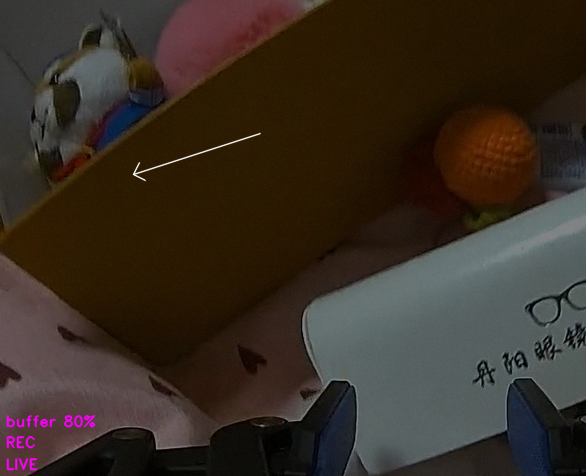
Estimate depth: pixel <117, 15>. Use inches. 14.6
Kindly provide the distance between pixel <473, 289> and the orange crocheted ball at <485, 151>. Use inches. 3.0
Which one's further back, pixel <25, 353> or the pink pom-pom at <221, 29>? pink pom-pom at <221, 29>
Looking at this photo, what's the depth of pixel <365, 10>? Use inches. 7.8
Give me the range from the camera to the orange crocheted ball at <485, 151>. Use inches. 9.0
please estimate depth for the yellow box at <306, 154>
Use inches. 9.0
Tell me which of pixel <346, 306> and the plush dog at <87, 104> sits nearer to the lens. pixel <346, 306>
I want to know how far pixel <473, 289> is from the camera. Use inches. 6.8
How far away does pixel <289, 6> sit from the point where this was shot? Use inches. 9.6
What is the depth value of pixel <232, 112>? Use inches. 7.9
